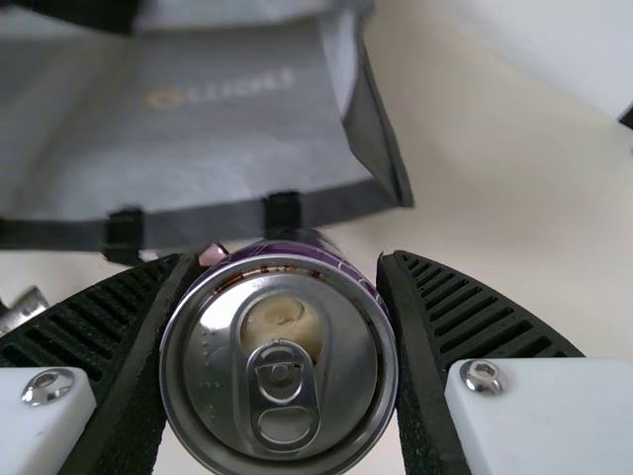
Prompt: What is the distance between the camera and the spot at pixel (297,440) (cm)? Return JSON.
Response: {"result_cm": 8.4}

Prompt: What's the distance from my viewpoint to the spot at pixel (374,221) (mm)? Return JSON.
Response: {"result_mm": 399}

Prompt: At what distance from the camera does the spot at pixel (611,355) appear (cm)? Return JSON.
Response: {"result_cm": 32.9}

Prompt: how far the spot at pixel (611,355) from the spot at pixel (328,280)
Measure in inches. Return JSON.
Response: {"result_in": 14.1}

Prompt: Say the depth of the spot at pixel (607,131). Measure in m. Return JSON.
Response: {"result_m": 0.394}

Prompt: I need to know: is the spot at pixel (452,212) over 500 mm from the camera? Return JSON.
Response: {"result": false}

